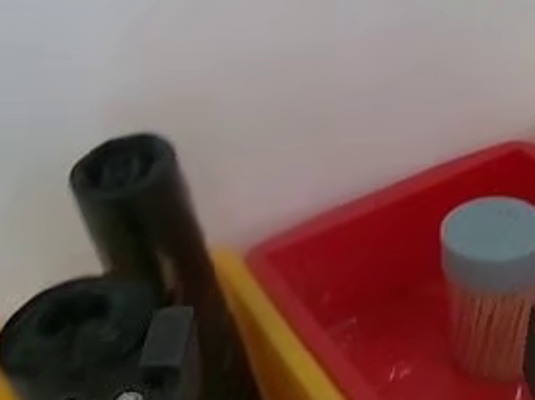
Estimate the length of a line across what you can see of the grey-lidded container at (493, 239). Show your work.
True size ≈ 9.2 cm
Opposite edges: (495, 198), (495, 379)
Size in the image = 379 - 198 = 181 px
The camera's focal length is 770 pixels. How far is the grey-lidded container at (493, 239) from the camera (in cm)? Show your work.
Depth = focal length * true size / size in the image = 770 * 9.2 / 181 = 39.1 cm
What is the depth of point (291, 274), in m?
0.411
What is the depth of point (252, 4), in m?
0.355
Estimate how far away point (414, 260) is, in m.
0.450
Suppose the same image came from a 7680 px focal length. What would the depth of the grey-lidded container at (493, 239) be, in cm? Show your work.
Depth = focal length * true size / size in the image = 7680 * 9.2 / 181 = 390.4 cm
